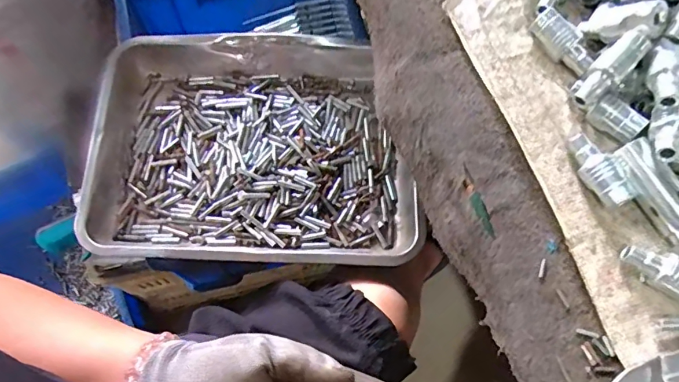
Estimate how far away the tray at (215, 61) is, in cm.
49.5
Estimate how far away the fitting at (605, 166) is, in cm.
29.1
